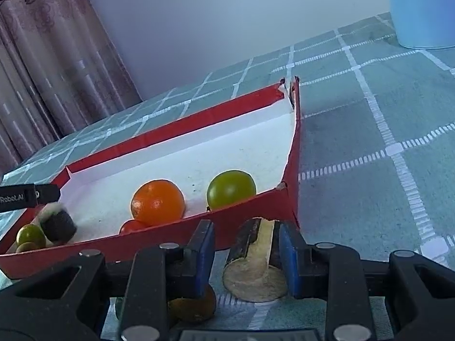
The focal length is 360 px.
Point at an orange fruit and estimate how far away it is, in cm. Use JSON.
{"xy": [158, 201], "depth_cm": 26.7}
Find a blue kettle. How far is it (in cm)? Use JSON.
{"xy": [442, 5], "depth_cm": 36.0}
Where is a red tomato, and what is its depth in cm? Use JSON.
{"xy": [129, 227], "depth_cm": 25.0}
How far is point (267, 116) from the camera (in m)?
0.378
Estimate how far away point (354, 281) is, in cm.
7.5
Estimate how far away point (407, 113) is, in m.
0.283
